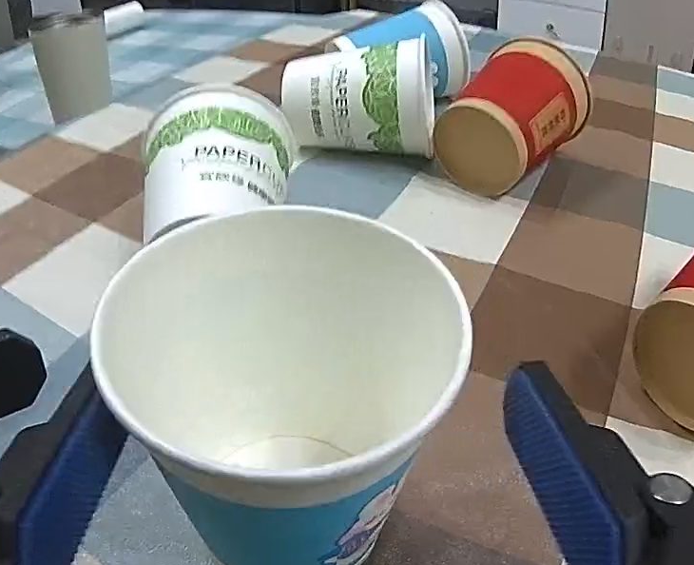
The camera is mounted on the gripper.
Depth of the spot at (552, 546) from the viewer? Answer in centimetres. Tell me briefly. Looking through the camera, the spot at (552, 546) is about 15.8 cm away.
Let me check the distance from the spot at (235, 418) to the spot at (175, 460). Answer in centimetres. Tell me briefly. The estimated distance from the spot at (175, 460) to the spot at (235, 418) is 6.6 cm.
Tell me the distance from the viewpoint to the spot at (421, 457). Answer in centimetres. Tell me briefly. The spot at (421, 457) appears at a camera distance of 18.8 cm.
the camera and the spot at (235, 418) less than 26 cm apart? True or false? true
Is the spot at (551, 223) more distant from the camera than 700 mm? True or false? false
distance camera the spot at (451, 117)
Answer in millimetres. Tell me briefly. The spot at (451, 117) is at a depth of 298 mm.
